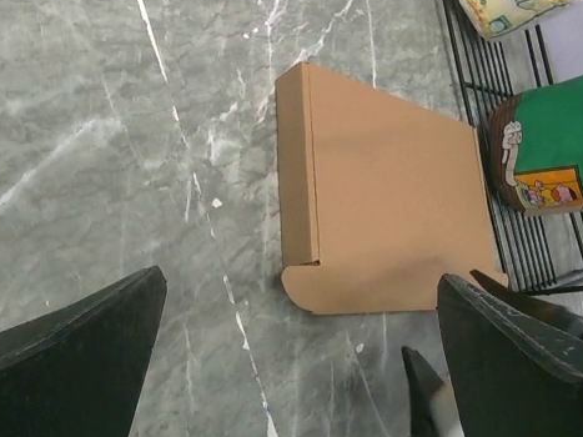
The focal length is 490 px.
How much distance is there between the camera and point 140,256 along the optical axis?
258 mm

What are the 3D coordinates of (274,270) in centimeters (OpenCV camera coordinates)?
(-1.1, 3.2, 30.7)

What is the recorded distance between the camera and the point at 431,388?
0.295 meters

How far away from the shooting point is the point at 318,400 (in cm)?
30.8

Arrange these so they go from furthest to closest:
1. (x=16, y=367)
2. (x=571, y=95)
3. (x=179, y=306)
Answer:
(x=571, y=95) > (x=179, y=306) > (x=16, y=367)

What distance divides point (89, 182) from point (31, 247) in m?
0.042

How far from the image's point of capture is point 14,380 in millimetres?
80

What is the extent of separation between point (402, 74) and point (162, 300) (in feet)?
1.145

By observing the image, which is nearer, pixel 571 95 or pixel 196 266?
pixel 196 266

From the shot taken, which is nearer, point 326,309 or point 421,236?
point 326,309

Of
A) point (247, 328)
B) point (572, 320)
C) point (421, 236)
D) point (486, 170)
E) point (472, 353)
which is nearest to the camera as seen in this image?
point (472, 353)

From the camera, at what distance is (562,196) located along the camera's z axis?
0.427 meters

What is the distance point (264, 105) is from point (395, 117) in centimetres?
10.1

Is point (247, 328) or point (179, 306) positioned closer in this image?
point (179, 306)

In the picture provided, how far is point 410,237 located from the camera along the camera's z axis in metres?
0.344

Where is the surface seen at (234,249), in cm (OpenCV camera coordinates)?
(-3.4, 1.8, 29.3)

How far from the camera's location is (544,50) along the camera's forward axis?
2.099ft

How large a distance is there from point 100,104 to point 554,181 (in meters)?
0.371

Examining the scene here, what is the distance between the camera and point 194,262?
0.276 metres

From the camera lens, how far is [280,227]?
31.7 centimetres

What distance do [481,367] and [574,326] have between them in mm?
143

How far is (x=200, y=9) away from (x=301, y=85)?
8.0cm

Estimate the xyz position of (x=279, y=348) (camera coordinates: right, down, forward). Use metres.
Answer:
(-0.007, 0.080, 0.298)
